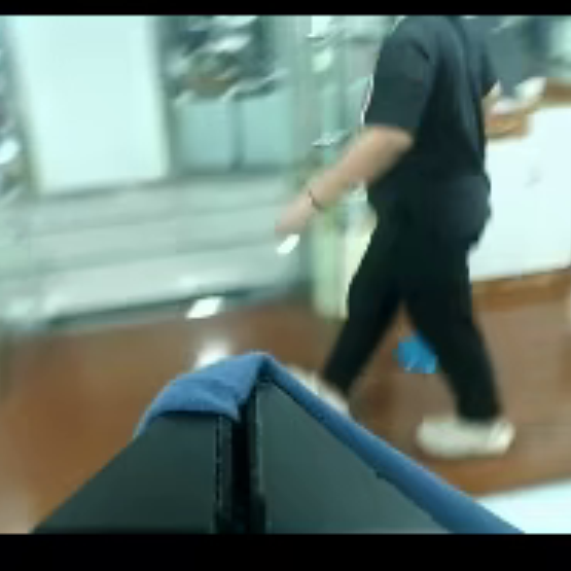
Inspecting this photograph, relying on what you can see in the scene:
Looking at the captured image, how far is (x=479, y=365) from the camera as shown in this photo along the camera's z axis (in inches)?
49.86

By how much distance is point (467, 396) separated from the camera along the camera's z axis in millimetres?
1287

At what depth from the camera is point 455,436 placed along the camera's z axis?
4.269 ft

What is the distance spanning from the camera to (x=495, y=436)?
4.254ft

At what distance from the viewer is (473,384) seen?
1.27 metres

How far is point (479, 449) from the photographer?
1.28 metres
